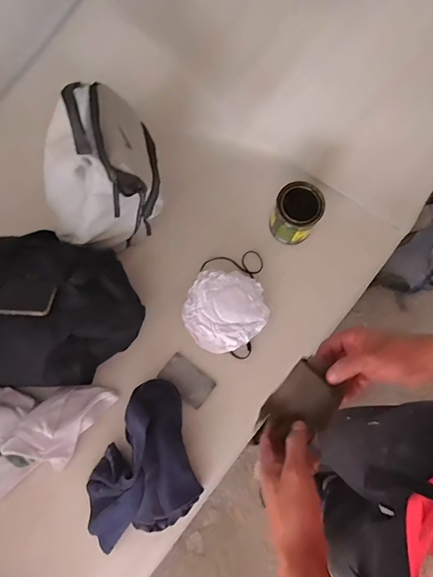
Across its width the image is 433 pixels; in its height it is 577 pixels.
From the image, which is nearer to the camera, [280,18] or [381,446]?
[381,446]

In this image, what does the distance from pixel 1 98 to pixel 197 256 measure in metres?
0.640

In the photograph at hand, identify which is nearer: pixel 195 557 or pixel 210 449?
pixel 210 449

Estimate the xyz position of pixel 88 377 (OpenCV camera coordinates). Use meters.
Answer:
(-0.269, 0.188, 0.835)

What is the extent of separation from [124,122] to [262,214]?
39.8 cm

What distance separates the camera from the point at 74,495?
2.863 feet

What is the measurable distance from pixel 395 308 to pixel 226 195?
0.842 meters

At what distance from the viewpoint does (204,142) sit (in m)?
0.978

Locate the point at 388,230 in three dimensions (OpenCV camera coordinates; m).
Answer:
(0.419, -0.142, 0.968)

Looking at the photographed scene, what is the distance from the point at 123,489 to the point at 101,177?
56.4cm

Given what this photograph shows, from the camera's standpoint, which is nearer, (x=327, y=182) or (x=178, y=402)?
(x=178, y=402)

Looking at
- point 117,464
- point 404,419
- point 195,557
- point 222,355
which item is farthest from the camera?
point 195,557

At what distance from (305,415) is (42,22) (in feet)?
3.624

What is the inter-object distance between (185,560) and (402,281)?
3.804 ft

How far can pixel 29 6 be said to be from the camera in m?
0.969

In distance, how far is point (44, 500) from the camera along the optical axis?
86.7 centimetres

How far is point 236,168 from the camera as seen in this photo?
0.985m

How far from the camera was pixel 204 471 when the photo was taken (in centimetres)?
83.7

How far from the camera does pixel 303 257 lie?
0.956 meters

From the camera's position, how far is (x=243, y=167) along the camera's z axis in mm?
984

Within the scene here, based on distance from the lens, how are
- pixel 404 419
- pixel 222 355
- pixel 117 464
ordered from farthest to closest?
pixel 222 355, pixel 117 464, pixel 404 419

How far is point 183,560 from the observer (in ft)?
3.978

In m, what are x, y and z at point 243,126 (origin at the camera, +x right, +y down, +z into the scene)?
(0.066, -0.393, 0.962)
